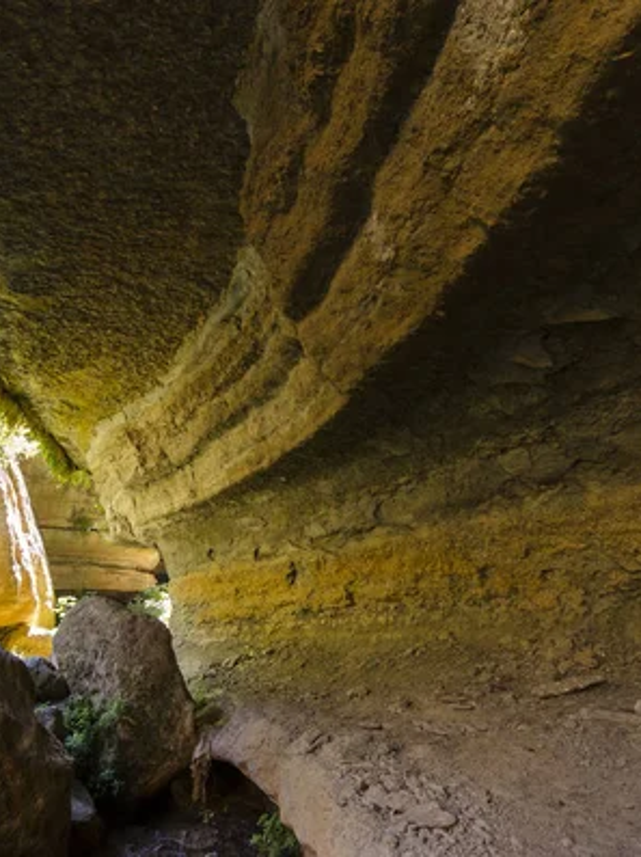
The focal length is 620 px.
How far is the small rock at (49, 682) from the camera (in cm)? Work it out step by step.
Edge pixels: (39, 656), (55, 702)
True size ≈ 33.2 cm
Size in pixels = √((55 − 39)² + (702 − 656)²) = 49 px
Depth = focal length × true size ÷ size in pixels = 620 × 33.2 ÷ 49 = 420.1 cm
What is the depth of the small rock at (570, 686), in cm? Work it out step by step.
Edge pixels: (534, 694), (604, 675)
True size ≈ 26.9 cm
Size in pixels = √((604 − 534)² + (694 − 675)²) = 73 px
Depth = focal length × true size ÷ size in pixels = 620 × 26.9 ÷ 73 = 228.5 cm
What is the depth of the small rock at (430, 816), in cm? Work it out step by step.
Edge pixels: (403, 815), (457, 818)
True size ≈ 17.7 cm
Size in pixels = √((457 − 403)² + (818 − 815)²) = 54 px
Depth = focal length × true size ÷ size in pixels = 620 × 17.7 ÷ 54 = 203.2 cm
